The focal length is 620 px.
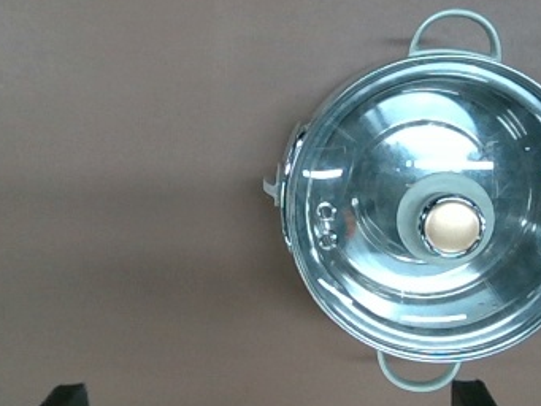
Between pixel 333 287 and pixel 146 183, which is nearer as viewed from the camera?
pixel 333 287

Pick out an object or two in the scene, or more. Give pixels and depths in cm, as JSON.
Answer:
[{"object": "pot", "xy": [435, 214], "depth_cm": 41.9}]

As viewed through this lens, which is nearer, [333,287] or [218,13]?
[333,287]

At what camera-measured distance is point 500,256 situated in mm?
523

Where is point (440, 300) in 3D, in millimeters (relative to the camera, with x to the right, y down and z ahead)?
(151, 86, 541)

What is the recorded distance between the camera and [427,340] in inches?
19.74

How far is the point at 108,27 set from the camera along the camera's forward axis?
606mm

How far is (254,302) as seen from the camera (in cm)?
63.1

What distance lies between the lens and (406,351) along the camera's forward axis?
0.499 m

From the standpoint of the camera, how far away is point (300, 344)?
2.075ft

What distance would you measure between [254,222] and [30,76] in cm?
26.7

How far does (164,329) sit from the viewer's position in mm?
647

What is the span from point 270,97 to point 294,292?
19.6cm

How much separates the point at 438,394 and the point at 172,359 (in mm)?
275

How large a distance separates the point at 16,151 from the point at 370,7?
0.382 m

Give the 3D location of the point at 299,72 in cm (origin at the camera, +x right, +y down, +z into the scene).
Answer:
(2.8, -12.7, 59.0)

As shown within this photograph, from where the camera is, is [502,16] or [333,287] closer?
[333,287]

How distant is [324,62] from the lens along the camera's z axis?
586 millimetres
